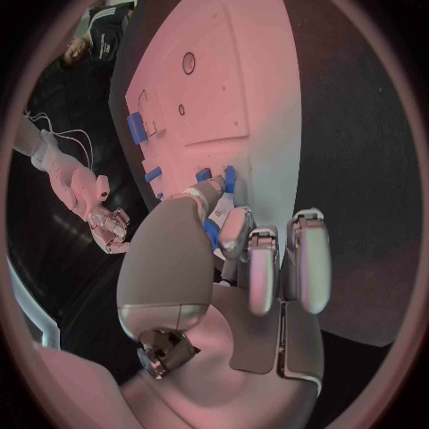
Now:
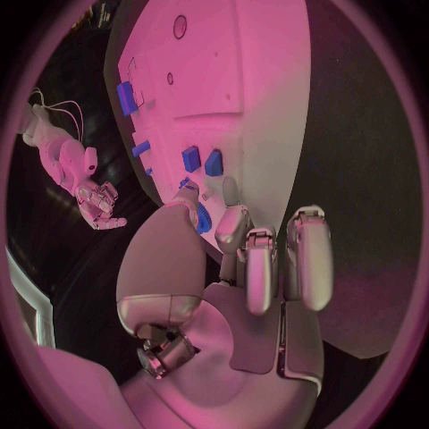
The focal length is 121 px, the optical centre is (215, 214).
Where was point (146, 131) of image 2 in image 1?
[156, 159]
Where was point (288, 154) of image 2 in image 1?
[289, 164]
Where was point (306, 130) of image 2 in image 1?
[301, 142]
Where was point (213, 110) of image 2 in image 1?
[222, 135]
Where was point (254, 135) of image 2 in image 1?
[259, 153]
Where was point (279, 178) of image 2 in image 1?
[284, 186]
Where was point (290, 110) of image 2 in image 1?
[287, 127]
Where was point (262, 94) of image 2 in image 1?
[263, 117]
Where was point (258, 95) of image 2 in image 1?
[260, 119]
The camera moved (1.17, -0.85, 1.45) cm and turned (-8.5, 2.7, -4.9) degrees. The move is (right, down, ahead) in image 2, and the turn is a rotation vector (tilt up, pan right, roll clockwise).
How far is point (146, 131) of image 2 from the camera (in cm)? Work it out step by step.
In image 1: (156, 159)
Lens distortion: too large to triangulate
Depth by eye ~ 21.0 cm
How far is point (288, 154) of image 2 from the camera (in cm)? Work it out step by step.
In image 1: (289, 164)
Lens distortion: too large to triangulate
Depth by eye ~ 8.5 cm
